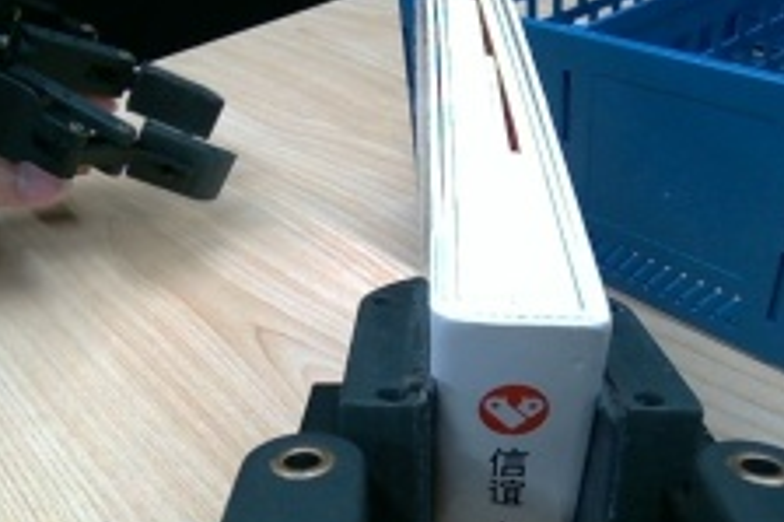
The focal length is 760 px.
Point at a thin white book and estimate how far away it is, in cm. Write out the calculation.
Pixel: (523, 327)
Edges: (431, 333), (606, 328)
Size in the image = √((606 - 431)² + (333 - 328)²) = 175 px
Real size ≈ 1.7 cm
Depth = focal length × real size / size in the image = 760 × 1.7 / 175 = 7.4 cm
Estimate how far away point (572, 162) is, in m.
0.266
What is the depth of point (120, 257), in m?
0.332
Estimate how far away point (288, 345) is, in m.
0.273
